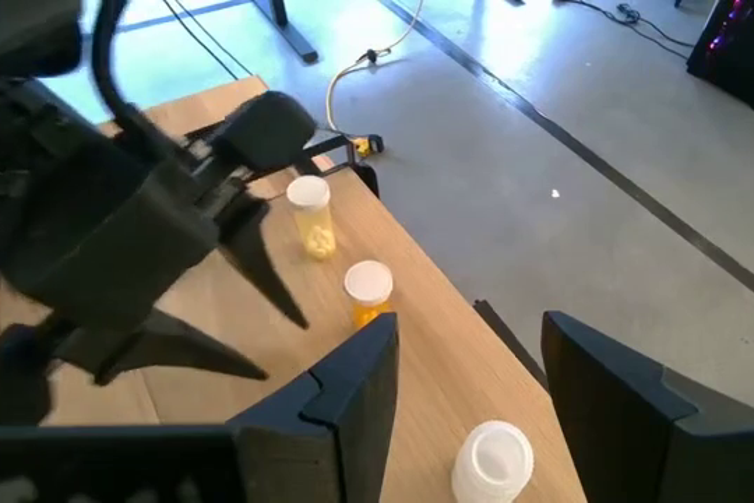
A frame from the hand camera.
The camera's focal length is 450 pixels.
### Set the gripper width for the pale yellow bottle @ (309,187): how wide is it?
2 centimeters

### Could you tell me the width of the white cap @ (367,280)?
3 centimeters

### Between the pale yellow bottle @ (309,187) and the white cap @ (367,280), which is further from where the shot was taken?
the pale yellow bottle

